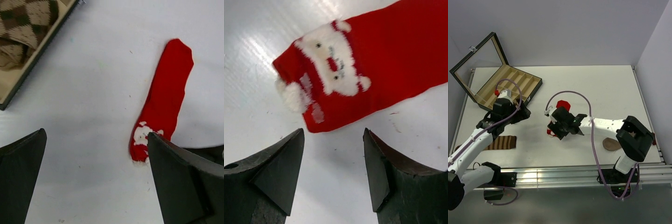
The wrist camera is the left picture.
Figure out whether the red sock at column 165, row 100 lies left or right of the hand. Right!
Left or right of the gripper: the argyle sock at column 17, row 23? Left, as far as I can tell.
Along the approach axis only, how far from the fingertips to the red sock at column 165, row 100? The red sock at column 165, row 100 is 15.6 centimetres ahead.
